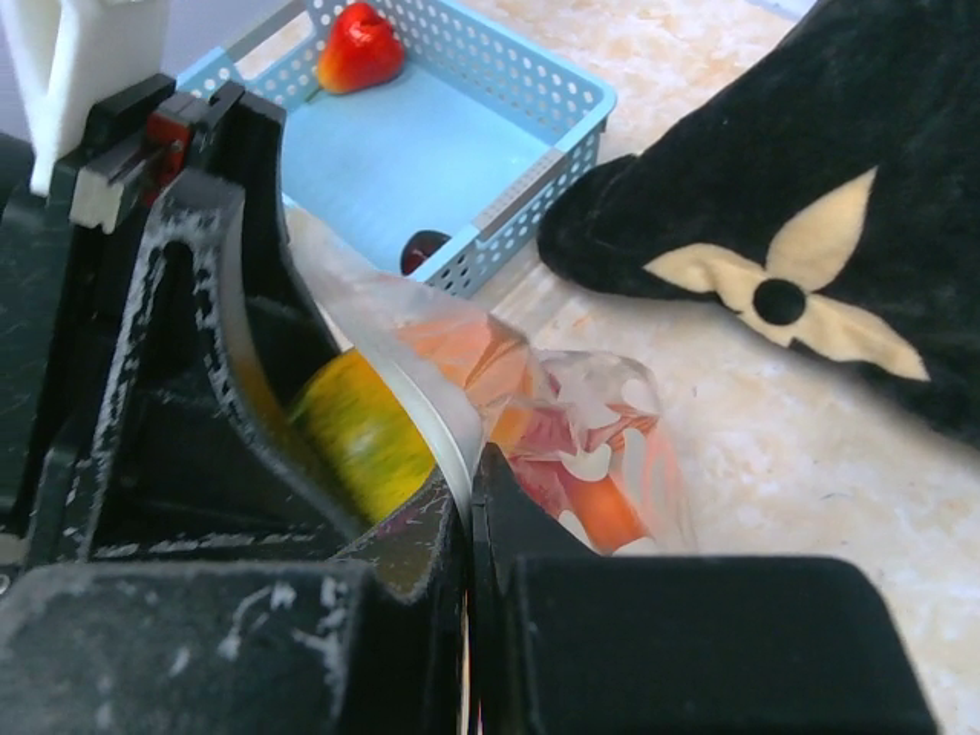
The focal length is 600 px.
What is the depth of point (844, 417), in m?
0.377
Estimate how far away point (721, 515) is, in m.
0.364
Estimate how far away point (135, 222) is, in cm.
12.0
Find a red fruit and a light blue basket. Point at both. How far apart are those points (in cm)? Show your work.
Red fruit: at (362, 57), depth ≈ 51.1 cm
Light blue basket: at (461, 149), depth ≈ 50.5 cm
Offset in the image plane ≈ 11.9 cm
Depth offset = 51.1 - 50.5 = 0.6 cm
Distance = sqrt(offset in the image plane^2 + depth offset^2) = sqrt(11.9^2 + 0.6^2) = 11.9 cm
